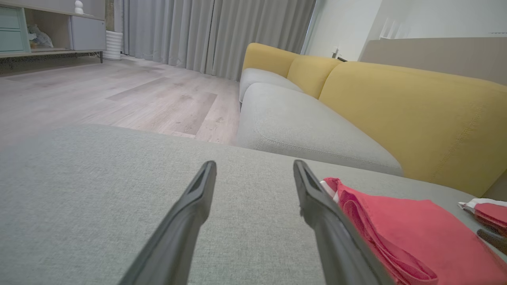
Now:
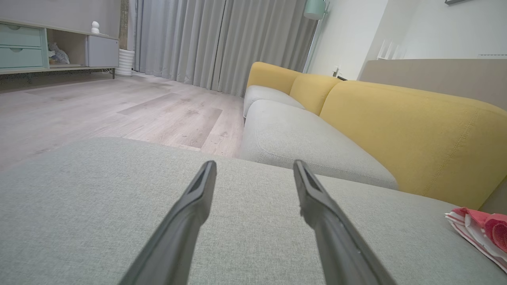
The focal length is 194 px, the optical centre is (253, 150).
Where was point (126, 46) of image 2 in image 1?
[113, 28]
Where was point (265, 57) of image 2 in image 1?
[261, 37]
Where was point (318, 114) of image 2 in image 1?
[317, 97]
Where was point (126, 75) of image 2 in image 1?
[115, 58]
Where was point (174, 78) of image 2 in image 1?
[166, 62]
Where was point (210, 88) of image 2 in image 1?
[204, 72]
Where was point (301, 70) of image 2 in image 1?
[299, 51]
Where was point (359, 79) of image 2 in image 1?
[361, 60]
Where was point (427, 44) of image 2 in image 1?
[432, 23]
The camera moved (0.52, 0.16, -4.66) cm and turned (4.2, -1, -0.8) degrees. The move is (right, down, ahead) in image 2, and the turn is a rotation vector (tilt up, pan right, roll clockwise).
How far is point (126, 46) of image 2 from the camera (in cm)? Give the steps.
Match in image 1: (113, 28)
Lens distortion: too large to triangulate
Depth by eye ≈ 271.8 cm
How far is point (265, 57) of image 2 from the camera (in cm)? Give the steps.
Match in image 1: (261, 37)
Lens distortion: small
With the camera's turn undone = (261, 37) rotated by (-4.2, 1, 0.8) degrees = (265, 55)
Parallax in y = 55 - 57 = -2 px, too small to triangulate
Depth by eye ≈ 339.6 cm
